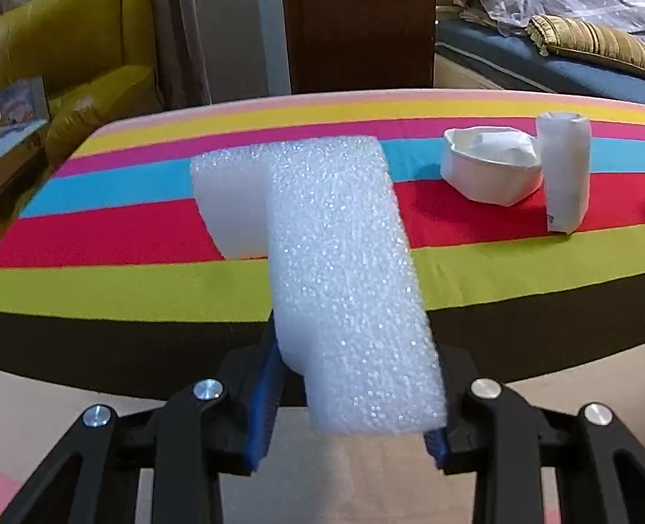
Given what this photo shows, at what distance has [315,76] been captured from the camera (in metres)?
0.614

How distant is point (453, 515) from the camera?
4.31 inches

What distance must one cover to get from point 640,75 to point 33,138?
6.459 feet

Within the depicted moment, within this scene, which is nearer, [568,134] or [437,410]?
[437,410]

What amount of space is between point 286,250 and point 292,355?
0.026m

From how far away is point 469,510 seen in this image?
109 mm

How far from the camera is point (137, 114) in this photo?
3.092 ft

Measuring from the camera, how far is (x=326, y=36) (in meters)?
0.568

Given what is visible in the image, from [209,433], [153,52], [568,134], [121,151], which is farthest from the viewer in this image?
[153,52]

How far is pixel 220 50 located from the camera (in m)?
1.262

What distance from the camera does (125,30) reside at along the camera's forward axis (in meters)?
1.048

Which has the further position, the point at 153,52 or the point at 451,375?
the point at 153,52

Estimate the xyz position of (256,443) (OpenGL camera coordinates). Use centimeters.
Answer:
(-1.4, -3.7, -7.1)

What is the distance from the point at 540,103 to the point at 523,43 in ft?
3.654

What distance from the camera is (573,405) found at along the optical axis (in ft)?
0.425

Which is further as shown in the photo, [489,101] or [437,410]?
[489,101]

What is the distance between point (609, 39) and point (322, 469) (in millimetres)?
1463

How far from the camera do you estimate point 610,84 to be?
806 mm

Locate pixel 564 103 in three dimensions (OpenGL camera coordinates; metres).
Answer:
(0.283, 0.180, -0.354)

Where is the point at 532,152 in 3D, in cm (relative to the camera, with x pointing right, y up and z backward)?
(13.0, 6.6, -20.5)

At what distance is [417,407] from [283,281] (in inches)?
1.66

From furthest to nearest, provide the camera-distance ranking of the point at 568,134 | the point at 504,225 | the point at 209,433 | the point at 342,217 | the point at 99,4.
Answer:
the point at 99,4 > the point at 504,225 > the point at 568,134 > the point at 342,217 > the point at 209,433

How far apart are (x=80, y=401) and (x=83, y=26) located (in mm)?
1400
